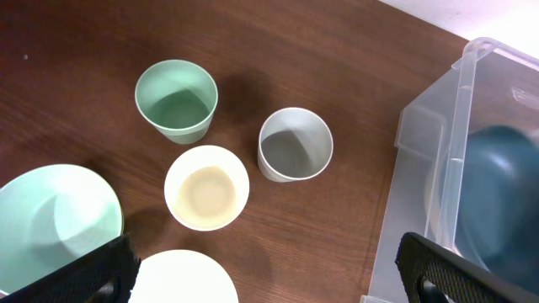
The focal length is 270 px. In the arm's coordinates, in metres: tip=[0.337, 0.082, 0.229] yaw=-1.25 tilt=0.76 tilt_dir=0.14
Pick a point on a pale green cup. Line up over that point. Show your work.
Pale green cup: pixel (177, 87)
Going straight down, the gripper lands at: (233, 237)
Error right in the image ≈ -0.075 m
Error up in the image ≈ 0.164 m
Image right, in the arm's axes = (cos(yaw), sin(yaw)) = (cos(-1.25), sin(-1.25)) = (0.315, -0.949)
Image up, in the arm's axes = (-sin(yaw), cos(yaw)) = (0.949, 0.315)
Move = error right × image right + error up × image up = -0.075 × (0.315, -0.949) + 0.164 × (0.949, 0.315) = (0.132, 0.123) m
Target = tip + move = (0.337, 0.082) + (0.132, 0.123) = (0.469, 0.205) m
Length of the move = √(0.132² + 0.123²) = 0.180 m
Lined up before moving (within 0.02 m)? 0.180 ≥ 0.02, so no
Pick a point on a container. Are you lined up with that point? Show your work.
Container: pixel (482, 97)
Going straight down, the gripper lands at: (233, 237)
Error right in the image ≈ 0.308 m
Error up in the image ≈ 0.178 m
Image right, in the arm's axes = (cos(yaw), sin(yaw)) = (cos(-1.25), sin(-1.25)) = (0.315, -0.949)
Image up, in the arm's axes = (-sin(yaw), cos(yaw)) = (0.949, 0.315)
Move = error right × image right + error up × image up = 0.308 × (0.315, -0.949) + 0.178 × (0.949, 0.315) = (0.266, -0.236) m
Target = tip + move = (0.337, 0.082) + (0.266, -0.236) = (0.603, -0.154) m
Length of the move = √(0.266² + (-0.236)²) = 0.356 m
Lined up (within 0.02 m)? 0.356 ≥ 0.02, so no
